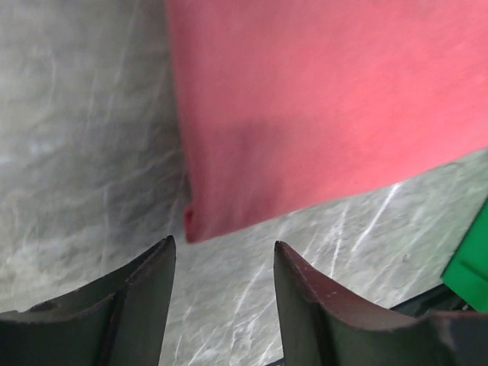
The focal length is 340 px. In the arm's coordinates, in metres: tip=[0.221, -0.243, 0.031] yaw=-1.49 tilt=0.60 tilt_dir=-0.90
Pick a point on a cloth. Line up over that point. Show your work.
Cloth: pixel (313, 102)
Spot straight below the gripper: (215, 236)
Gap right in the image: about 0.049 m
Gap up in the image: about 0.056 m
Image right, in the arm's axes = (cos(yaw), sin(yaw)) = (cos(-1.49), sin(-1.49)) = (0.081, -0.997)
Image up, in the arm's axes = (-sin(yaw), cos(yaw)) = (0.997, 0.081)
Move = gap right * image right + gap up * image up = 0.049 * (0.081, -0.997) + 0.056 * (0.997, 0.081) = (0.060, -0.044) m
Goal = tip + move = (0.221, -0.243) + (0.060, -0.044) = (0.281, -0.287) m
Length of the move = sqrt(0.060^2 + (-0.044)^2) = 0.074 m
Lined up already (within 0.02 m)? 0.074 >= 0.02, so no
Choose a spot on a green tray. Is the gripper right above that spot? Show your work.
Green tray: pixel (479, 271)
Spot straight below the gripper: (215, 236)
Gap right in the image: about 0.272 m
Gap up in the image: about -0.129 m
Image right, in the arm's axes = (cos(yaw), sin(yaw)) = (cos(-1.49), sin(-1.49)) = (0.081, -0.997)
Image up, in the arm's axes = (-sin(yaw), cos(yaw)) = (0.997, 0.081)
Move = gap right * image right + gap up * image up = 0.272 * (0.081, -0.997) + (-0.129) * (0.997, 0.081) = (-0.107, -0.282) m
Goal = tip + move = (0.221, -0.243) + (-0.107, -0.282) = (0.114, -0.525) m
Length of the move = sqrt((-0.107)^2 + (-0.282)^2) = 0.302 m
Lined up (within 0.02 m)? 0.302 >= 0.02, so no
